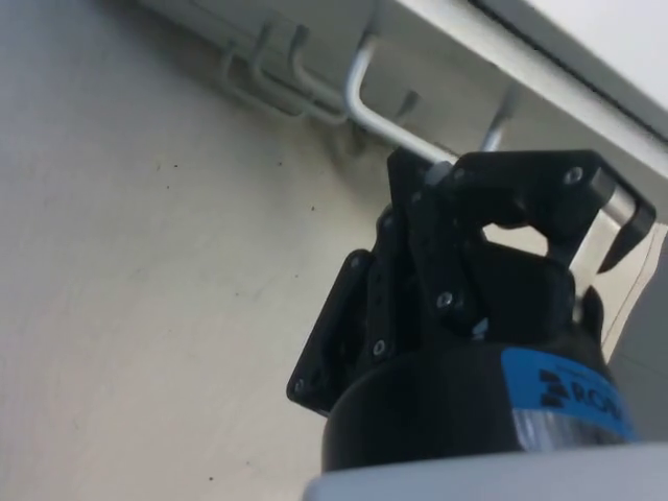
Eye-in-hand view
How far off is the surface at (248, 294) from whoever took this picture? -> 21.1 inches
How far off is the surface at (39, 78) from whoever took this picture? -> 17.6 inches
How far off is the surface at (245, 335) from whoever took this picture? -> 21.4 inches
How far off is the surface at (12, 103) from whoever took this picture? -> 17.5 inches
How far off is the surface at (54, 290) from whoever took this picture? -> 18.9 inches
